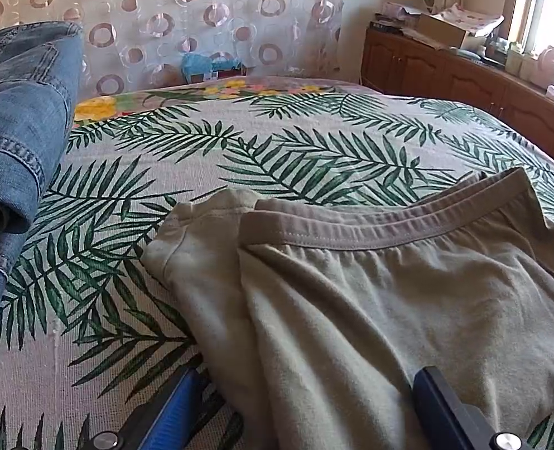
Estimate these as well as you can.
- Please tell me whether pixel [401, 295] or pixel [209, 54] is farther from the camera.
= pixel [209, 54]
- Which is the more faraway one, pixel [319, 18] or pixel [438, 116]?
= pixel [319, 18]
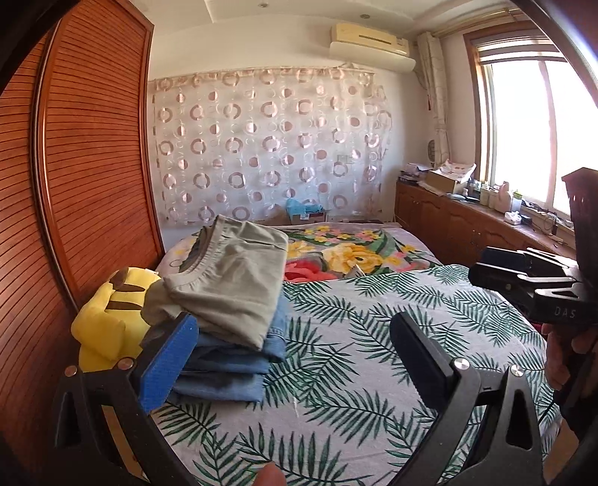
- Please tell me whether pixel [380, 182] or pixel [176, 134] is farther from the camera.
= pixel [380, 182]
- Which is the more faraway one, pixel [321, 224] or pixel [353, 208]?
= pixel [353, 208]
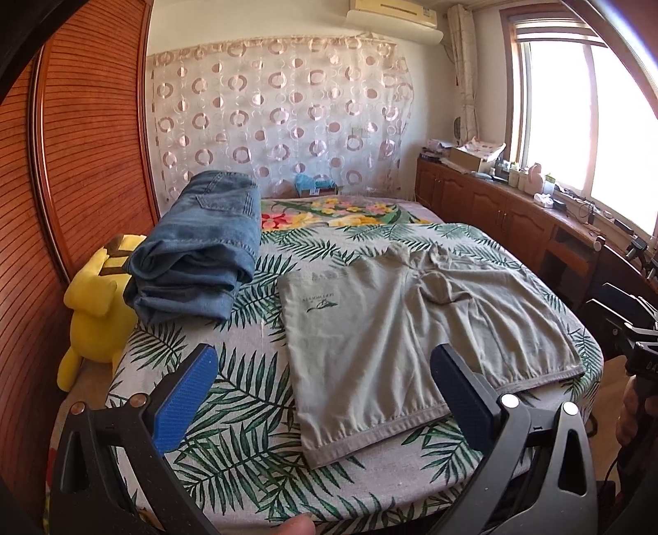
- Please tell me whether pixel [267, 384] or pixel [432, 219] is farther from the camera.
= pixel [432, 219]
- Which is the more faraway one, pixel [218, 122] or pixel [265, 471]?
= pixel [218, 122]
